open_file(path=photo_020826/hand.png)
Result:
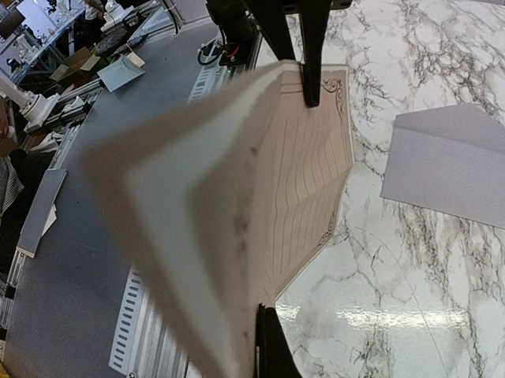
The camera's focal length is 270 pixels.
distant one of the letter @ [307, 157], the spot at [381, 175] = The spot at [381, 175].
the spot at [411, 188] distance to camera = 287 mm.
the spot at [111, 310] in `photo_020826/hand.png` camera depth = 342 mm.
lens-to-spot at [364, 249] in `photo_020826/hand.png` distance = 276 mm.
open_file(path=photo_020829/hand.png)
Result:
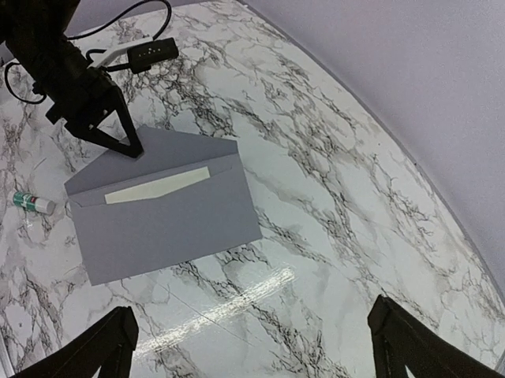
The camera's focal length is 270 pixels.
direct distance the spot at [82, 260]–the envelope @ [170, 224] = 122 mm.
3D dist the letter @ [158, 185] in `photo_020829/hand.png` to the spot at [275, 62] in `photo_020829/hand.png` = 382 mm.
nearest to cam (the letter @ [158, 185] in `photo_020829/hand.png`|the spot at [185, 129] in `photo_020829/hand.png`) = The letter @ [158, 185] in `photo_020829/hand.png`.
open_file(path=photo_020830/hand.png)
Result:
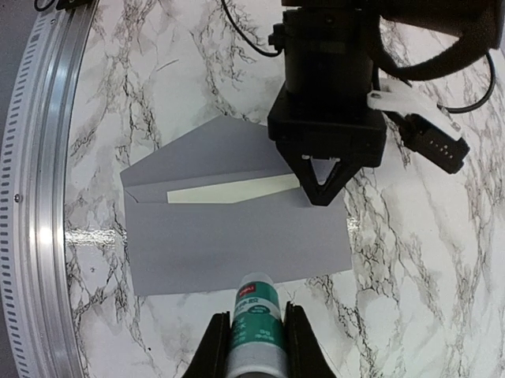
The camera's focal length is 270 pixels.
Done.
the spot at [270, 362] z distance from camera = 61 mm.
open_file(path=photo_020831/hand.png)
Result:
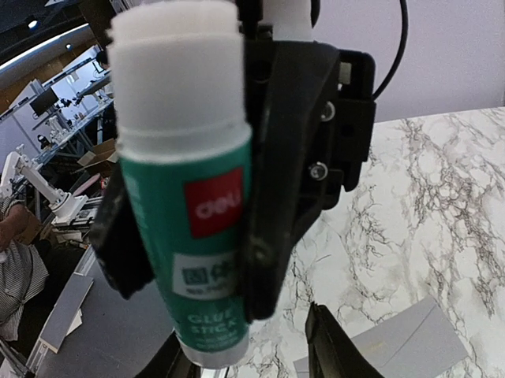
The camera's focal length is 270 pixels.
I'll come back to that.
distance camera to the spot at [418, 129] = 582 mm.
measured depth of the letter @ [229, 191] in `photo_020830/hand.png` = 262 mm.
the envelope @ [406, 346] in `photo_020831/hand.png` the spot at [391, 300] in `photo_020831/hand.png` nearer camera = The envelope @ [406, 346] in `photo_020831/hand.png`.
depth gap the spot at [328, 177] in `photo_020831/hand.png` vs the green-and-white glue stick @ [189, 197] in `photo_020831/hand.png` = 73 mm.
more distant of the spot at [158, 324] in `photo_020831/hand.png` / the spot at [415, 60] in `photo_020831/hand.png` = The spot at [415, 60] in `photo_020831/hand.png`.
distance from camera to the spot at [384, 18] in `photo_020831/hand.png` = 527 mm.
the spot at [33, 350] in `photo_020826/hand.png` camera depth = 351 mm.
